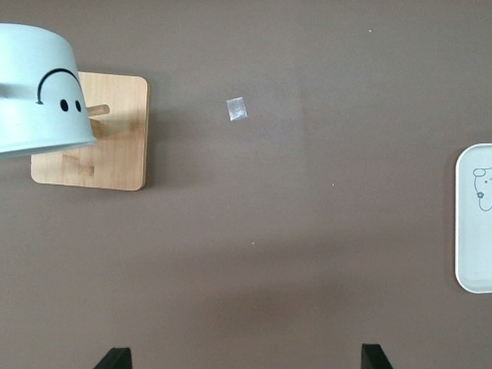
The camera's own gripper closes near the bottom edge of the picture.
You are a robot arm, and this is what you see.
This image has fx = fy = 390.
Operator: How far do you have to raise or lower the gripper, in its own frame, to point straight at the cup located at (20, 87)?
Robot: The gripper should go 5.4 inches up.
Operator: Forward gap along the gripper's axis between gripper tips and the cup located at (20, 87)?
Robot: About 4.7 inches.
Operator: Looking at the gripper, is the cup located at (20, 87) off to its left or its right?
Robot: It's left for the cup located at (20, 87).
